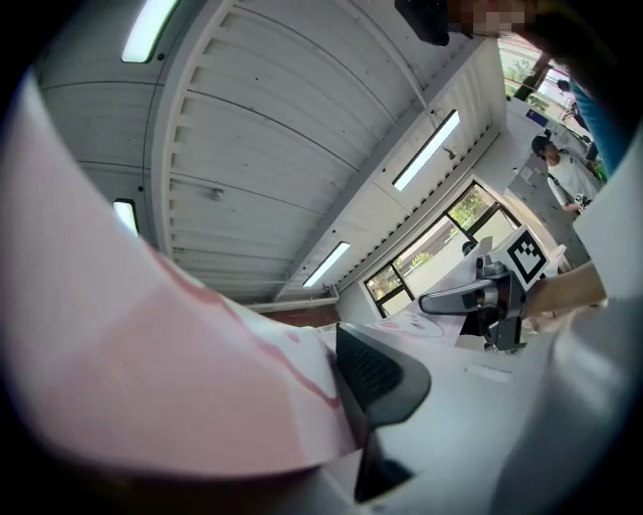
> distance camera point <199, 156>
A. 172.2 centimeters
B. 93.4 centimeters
B
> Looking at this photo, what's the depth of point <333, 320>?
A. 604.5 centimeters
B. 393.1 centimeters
B
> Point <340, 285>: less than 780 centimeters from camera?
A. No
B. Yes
B
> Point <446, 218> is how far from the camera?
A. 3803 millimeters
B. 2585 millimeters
B
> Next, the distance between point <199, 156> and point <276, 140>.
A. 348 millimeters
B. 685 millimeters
B
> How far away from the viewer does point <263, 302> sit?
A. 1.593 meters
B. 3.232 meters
B
